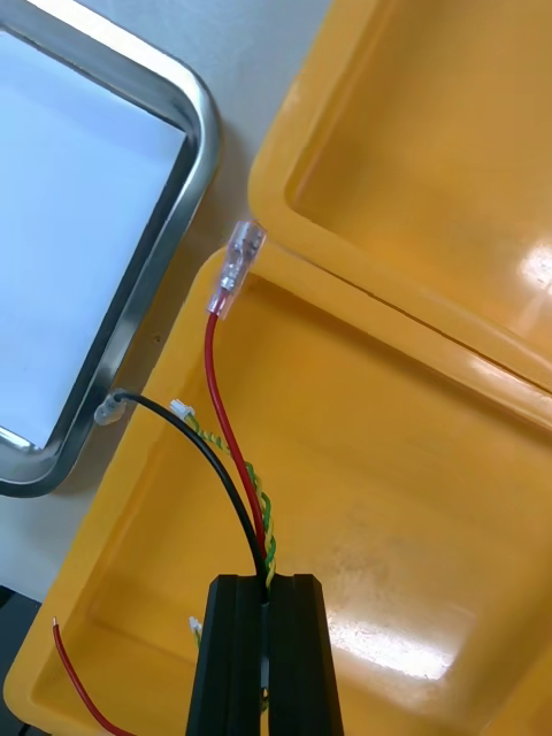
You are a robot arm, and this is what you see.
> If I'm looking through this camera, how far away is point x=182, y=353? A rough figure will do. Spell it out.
Eight inches
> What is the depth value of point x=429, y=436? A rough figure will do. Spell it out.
Eleven inches
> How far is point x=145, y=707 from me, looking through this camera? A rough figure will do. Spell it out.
Eleven inches
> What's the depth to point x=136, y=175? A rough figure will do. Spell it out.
Ten inches
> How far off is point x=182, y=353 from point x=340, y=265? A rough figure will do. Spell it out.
Three inches
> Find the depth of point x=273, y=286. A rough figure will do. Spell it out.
Eight inches
